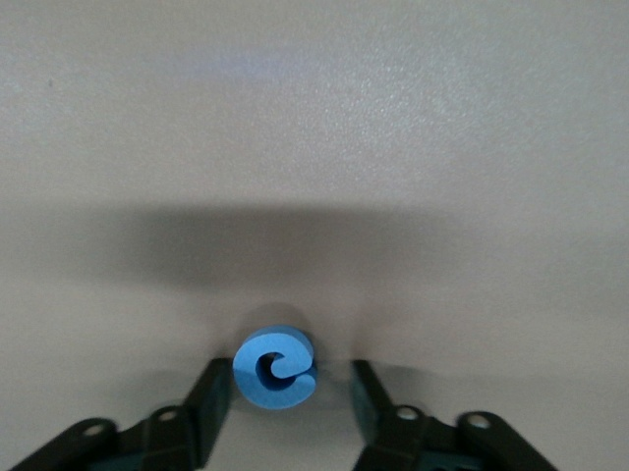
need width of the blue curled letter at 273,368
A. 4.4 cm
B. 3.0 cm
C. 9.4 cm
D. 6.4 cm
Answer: B.
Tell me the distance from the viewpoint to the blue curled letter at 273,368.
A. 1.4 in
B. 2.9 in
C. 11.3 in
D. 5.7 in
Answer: D.
